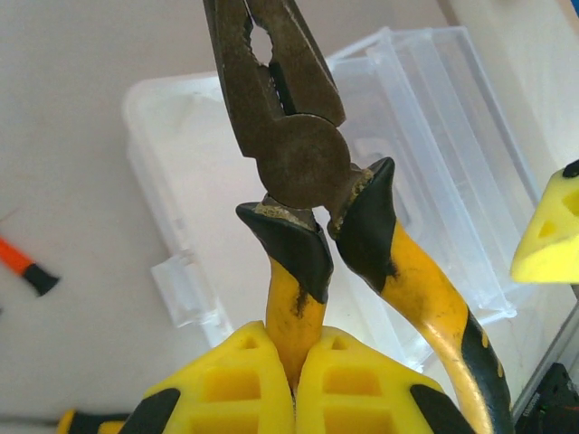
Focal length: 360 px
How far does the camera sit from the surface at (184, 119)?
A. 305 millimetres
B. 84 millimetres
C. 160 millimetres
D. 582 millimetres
A
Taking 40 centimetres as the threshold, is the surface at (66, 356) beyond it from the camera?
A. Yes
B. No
B
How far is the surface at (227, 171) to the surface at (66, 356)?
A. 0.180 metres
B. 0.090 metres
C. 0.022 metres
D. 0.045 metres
A
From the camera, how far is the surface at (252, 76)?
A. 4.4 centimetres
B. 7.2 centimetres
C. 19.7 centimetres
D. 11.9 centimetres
B
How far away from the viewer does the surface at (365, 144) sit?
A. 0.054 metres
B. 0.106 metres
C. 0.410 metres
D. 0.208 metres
C
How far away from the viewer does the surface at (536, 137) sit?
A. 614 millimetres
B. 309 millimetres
A
